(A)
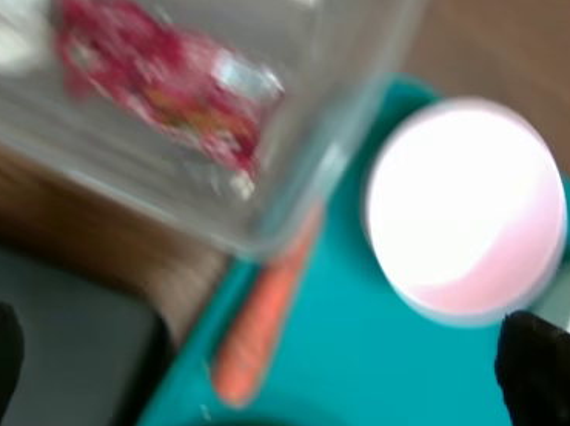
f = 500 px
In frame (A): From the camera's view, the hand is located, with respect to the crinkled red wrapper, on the right.
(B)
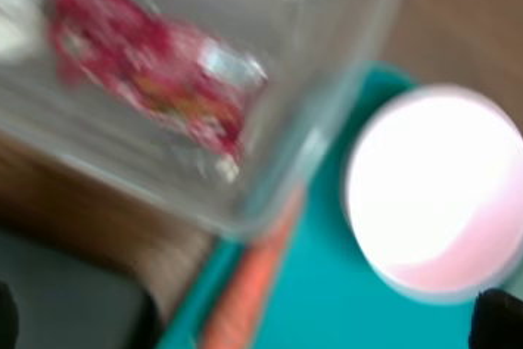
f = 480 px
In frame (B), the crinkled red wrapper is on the left.
